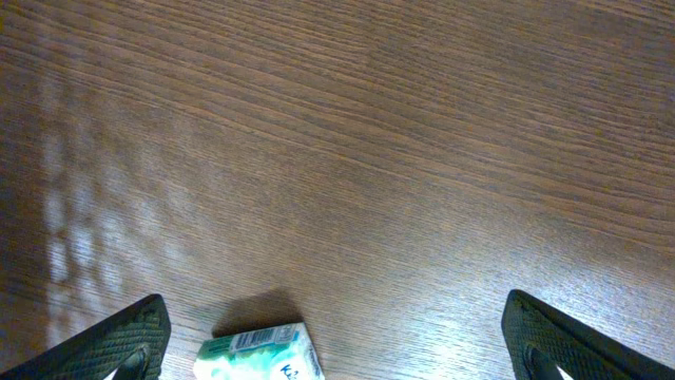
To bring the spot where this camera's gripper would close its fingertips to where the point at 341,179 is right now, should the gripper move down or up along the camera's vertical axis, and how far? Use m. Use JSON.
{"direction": "up", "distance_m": 0.040}

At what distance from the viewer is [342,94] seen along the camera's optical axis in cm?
18.7

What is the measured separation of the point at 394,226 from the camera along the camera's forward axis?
8.11 inches

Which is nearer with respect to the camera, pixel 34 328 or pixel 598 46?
pixel 598 46

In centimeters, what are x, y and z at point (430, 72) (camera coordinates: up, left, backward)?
(6.2, -4.9, -17.9)

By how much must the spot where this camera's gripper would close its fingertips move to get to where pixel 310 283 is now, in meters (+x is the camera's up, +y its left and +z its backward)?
(-0.027, 0.017, -0.128)

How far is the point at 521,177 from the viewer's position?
0.190 metres

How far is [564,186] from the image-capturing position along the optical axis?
0.621ft

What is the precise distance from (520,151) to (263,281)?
0.572 feet

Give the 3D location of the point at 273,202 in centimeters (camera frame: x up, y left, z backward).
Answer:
(-0.7, 3.9, -20.9)

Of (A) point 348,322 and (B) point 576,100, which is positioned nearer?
(B) point 576,100

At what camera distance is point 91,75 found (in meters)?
0.197

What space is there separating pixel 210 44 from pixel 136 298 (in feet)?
0.591

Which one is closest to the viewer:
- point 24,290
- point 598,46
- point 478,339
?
point 598,46

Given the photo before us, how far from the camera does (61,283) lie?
243mm

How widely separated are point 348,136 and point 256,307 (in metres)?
0.132

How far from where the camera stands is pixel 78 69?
0.645 ft

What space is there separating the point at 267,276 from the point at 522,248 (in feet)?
0.521

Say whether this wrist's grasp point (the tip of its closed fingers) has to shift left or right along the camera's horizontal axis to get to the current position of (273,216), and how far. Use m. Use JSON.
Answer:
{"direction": "left", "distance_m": 0.039}

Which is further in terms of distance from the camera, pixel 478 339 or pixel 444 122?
pixel 478 339

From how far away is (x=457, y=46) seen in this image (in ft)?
0.573

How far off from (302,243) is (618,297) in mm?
195

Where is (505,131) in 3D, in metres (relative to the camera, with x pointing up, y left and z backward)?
(0.032, -0.091, -0.184)

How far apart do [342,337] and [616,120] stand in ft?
0.673

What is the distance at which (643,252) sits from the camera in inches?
7.70

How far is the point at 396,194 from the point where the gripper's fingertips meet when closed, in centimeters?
11.5

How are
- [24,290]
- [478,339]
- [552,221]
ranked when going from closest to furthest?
[552,221] → [478,339] → [24,290]
